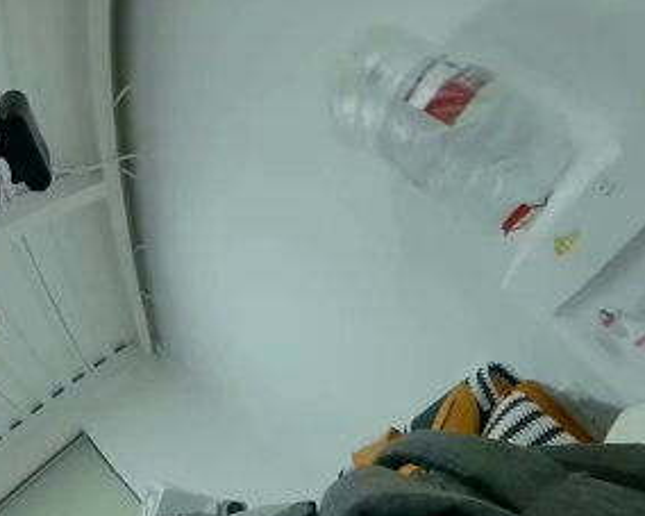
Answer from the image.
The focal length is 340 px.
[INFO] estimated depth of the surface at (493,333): 963 mm
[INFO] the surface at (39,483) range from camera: 2077 mm
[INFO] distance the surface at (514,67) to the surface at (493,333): 721 mm
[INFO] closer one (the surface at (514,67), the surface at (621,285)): The surface at (621,285)
